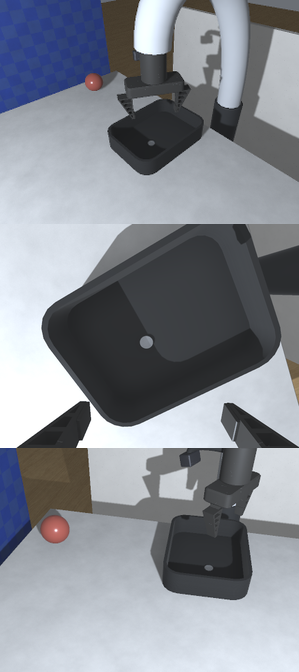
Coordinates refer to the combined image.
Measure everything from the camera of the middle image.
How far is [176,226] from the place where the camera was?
7.58 inches

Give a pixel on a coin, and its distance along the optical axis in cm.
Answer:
[146, 342], 22.5 cm

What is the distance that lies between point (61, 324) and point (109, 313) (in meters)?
0.06

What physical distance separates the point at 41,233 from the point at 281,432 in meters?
0.47

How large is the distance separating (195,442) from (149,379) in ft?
0.49

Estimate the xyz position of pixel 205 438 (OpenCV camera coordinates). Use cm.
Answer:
(9.8, 17.9, 28.0)

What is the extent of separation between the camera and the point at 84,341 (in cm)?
22.3

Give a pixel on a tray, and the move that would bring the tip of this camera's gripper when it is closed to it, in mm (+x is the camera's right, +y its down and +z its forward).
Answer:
(182, 316), offset (40, -84, 98)

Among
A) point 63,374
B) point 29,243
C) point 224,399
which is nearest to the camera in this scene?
point 29,243

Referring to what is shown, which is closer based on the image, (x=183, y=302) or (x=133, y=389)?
(x=183, y=302)

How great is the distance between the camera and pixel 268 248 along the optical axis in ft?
2.06

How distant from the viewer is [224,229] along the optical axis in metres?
0.17

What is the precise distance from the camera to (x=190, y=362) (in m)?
0.24

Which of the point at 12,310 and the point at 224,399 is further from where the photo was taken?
the point at 224,399

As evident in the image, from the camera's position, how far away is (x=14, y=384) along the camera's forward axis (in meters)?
0.24

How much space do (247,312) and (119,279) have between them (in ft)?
0.57

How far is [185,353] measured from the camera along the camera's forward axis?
9.19 inches

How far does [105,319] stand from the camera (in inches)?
8.52

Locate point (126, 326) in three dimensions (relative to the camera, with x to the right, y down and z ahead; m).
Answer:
(-0.032, -0.013, 0.220)
